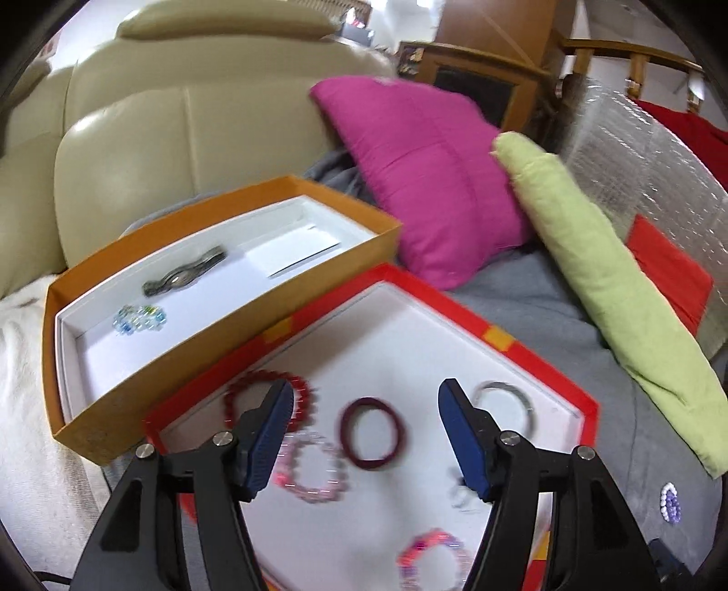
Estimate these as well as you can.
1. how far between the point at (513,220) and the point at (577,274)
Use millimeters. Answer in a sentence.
In the real scene, the point at (513,220) and the point at (577,274) are separated by 126 mm, point to point.
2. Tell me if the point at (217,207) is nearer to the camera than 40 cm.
yes
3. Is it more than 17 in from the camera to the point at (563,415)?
no
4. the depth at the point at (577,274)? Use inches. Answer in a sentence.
The range from the camera to the point at (577,274) is 12.3 in.
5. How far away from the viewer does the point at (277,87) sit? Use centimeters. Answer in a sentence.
The point at (277,87) appears at a camera distance of 33.6 cm.
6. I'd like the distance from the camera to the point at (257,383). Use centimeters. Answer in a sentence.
From where the picture was taken, the point at (257,383) is about 19.6 cm away.
